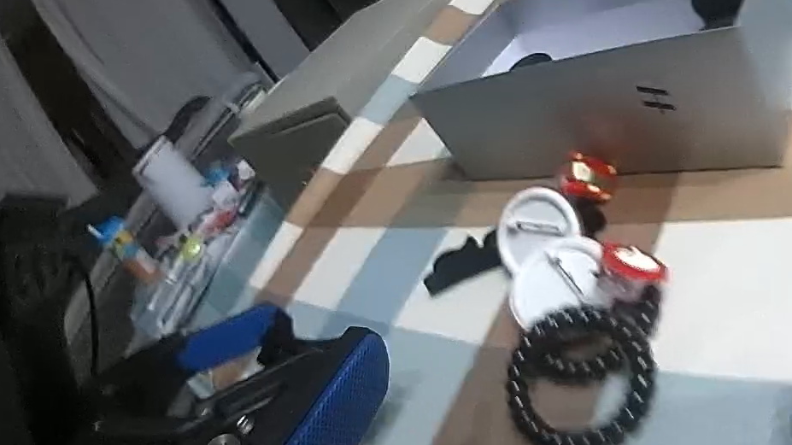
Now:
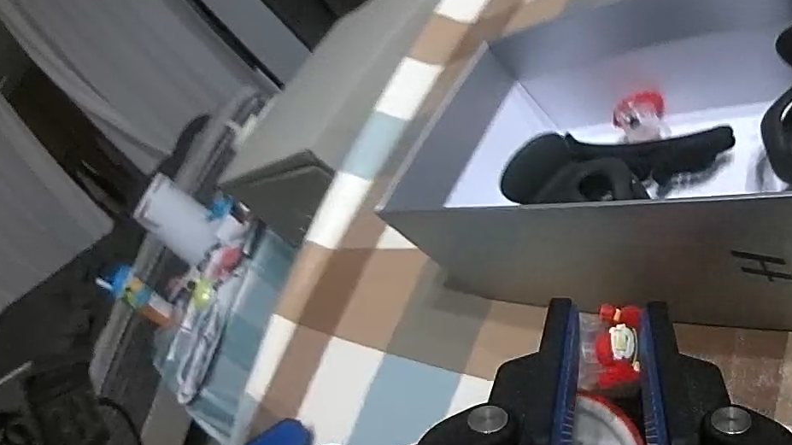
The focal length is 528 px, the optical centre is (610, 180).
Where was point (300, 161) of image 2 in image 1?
[320, 109]
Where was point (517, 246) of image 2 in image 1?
[507, 108]
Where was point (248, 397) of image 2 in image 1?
[248, 288]
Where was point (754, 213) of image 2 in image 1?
[647, 54]
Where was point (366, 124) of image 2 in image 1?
[384, 83]
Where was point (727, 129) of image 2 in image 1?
hidden
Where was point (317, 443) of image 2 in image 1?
[314, 302]
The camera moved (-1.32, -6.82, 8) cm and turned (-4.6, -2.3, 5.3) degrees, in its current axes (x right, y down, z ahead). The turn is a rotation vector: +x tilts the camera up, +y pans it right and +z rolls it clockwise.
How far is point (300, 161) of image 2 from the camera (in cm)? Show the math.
Same point in image 1: (320, 109)
Lens distortion: too large to triangulate
Depth ≈ 40.4 cm
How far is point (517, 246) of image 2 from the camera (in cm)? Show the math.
Same point in image 1: (507, 108)
Lens distortion: small
Corrected for the turn = (507, 108) rotated by (4.6, 2.3, -5.3) degrees = (519, 74)
Shift in y = 74 - 246 = -172 px
Pixels from centre = 74 - 180 = -106 px
Depth = (focal length · move down - pixels from centre · move ahead) / shift = (528 · (-6.82) - (-106) · 8) / (-172) = (-3600.96 - (-848)) / (-172) = -2752.96 / (-172) = 16.0 cm
